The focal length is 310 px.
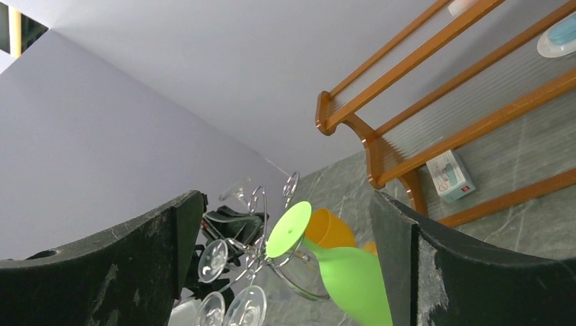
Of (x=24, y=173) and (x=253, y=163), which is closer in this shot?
(x=24, y=173)

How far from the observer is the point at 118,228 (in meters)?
0.10

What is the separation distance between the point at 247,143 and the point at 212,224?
1.779ft

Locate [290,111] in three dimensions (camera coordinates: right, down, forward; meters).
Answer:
(0.008, -0.148, 0.904)

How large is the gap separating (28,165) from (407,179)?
2.861 ft

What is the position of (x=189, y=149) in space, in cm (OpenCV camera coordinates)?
(-31.1, -4.4, 100.0)

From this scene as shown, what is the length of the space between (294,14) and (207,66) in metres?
0.30

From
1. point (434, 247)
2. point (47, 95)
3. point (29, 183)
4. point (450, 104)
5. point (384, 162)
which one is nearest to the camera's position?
point (434, 247)

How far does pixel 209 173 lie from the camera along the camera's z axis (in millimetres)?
1015

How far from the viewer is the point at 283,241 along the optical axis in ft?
1.14

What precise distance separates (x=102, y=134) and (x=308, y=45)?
0.60m

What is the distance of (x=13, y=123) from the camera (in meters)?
0.76

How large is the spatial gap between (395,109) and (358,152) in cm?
20.8

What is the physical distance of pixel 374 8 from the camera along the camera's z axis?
1.951 feet

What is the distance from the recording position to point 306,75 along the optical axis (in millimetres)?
778

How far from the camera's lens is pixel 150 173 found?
90.9 cm

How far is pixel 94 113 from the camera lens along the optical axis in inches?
34.28

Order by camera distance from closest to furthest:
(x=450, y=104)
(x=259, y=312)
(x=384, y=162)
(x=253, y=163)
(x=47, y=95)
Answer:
1. (x=259, y=312)
2. (x=450, y=104)
3. (x=384, y=162)
4. (x=47, y=95)
5. (x=253, y=163)

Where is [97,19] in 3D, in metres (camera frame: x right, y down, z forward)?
(-0.492, -0.369, 0.813)

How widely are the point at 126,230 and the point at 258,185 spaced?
101.5 cm

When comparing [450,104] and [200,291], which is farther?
[200,291]

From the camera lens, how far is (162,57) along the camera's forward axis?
0.87m

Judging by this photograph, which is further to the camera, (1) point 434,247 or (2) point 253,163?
(2) point 253,163
